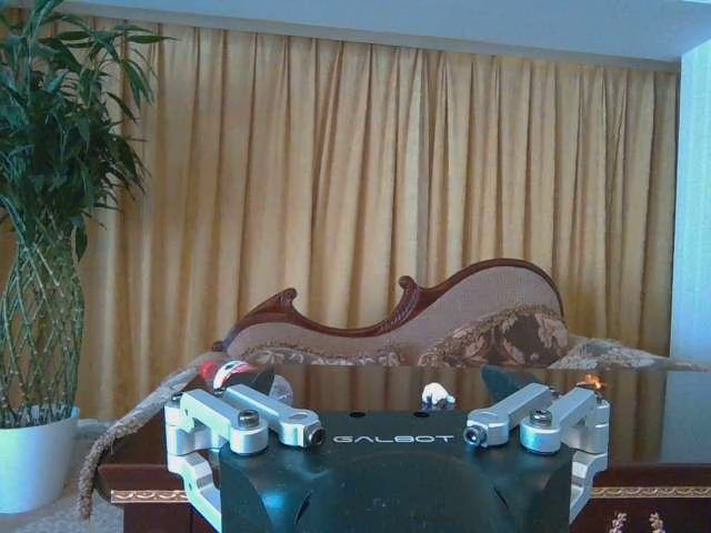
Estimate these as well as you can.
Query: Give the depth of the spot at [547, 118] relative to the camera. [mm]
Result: 2775 mm
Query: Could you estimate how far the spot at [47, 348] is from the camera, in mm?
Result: 1806 mm
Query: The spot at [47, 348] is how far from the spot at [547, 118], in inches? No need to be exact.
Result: 117 in
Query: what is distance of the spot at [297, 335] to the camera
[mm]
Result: 2004 mm
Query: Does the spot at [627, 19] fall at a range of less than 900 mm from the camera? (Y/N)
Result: N
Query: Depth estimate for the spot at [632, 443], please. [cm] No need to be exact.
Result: 56 cm
